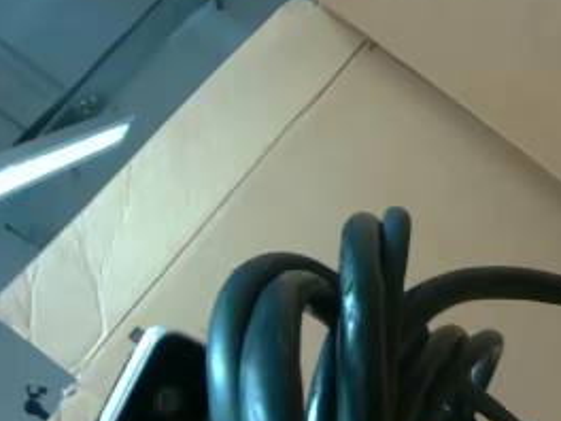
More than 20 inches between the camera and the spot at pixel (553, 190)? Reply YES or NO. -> YES
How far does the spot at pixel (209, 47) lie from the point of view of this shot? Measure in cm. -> 385.5 centimeters
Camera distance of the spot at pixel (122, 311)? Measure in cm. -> 94.6 centimeters
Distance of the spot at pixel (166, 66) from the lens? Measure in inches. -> 150.1 inches
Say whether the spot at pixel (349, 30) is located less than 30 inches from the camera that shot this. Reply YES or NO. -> NO
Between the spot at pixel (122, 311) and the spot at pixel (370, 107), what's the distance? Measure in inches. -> 18.7 inches
